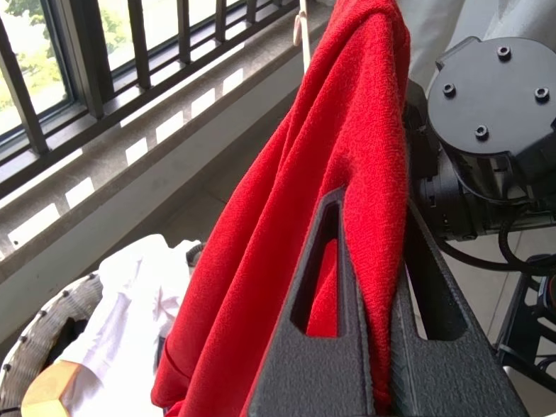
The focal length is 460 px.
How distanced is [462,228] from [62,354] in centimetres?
59.4

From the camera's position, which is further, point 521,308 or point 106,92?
point 106,92

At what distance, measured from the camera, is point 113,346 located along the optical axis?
0.68 m

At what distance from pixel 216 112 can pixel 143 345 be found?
0.66 m

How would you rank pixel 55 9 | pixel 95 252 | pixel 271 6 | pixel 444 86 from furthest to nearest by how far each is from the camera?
pixel 271 6 > pixel 95 252 > pixel 55 9 > pixel 444 86

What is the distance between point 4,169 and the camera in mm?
848

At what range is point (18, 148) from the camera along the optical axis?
87.7 cm

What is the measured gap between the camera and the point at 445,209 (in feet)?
0.87

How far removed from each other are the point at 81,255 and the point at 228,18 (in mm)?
688

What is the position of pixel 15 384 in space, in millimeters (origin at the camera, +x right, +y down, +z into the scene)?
(-350, 236, 646)

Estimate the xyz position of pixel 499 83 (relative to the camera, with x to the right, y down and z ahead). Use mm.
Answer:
(94, -53, 188)

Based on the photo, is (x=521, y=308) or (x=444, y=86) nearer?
(x=444, y=86)

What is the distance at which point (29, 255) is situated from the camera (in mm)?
847

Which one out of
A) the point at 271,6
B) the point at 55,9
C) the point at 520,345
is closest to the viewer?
the point at 520,345

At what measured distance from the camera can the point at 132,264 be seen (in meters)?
0.72

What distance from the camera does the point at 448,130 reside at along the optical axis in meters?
0.19

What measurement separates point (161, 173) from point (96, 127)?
184 millimetres

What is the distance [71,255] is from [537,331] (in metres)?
0.85

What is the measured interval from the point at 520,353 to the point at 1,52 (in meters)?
0.85

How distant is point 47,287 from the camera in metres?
0.95

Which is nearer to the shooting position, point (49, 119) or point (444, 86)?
point (444, 86)

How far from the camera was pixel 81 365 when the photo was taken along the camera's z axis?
2.118 feet

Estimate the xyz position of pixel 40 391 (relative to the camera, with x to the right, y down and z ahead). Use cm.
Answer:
(-30.5, 23.7, 62.2)
